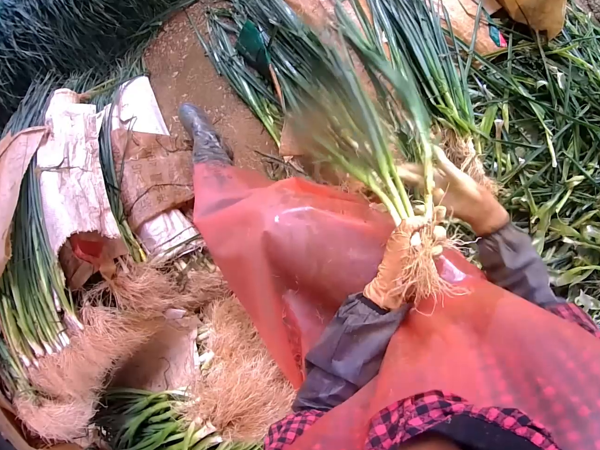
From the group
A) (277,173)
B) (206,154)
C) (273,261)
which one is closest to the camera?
(273,261)

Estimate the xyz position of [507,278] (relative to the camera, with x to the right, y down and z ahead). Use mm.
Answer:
(295, 80, 329)

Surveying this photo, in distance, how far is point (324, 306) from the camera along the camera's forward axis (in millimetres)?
446

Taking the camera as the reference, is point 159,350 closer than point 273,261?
No

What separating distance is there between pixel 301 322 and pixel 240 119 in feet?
2.054

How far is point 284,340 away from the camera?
0.450 m

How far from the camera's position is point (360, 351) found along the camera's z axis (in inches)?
13.43

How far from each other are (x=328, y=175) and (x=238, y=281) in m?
0.369

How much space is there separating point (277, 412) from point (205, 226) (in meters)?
0.337

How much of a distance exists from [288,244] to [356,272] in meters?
0.104

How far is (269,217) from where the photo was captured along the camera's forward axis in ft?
1.322

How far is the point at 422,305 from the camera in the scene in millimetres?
332

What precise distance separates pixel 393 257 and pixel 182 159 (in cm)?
68.3

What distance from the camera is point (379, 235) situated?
42.3 cm

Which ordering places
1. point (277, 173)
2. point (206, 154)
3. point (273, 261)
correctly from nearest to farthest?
point (273, 261) → point (206, 154) → point (277, 173)

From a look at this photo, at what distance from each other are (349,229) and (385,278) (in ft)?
0.287

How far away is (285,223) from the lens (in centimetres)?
39.9

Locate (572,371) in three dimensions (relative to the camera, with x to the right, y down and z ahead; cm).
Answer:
(21.5, 12.7, 13.0)

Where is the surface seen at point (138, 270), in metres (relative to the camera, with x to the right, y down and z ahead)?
(-0.335, 0.090, 0.512)

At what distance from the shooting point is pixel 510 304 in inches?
9.69

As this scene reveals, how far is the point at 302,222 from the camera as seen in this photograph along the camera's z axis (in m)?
0.401
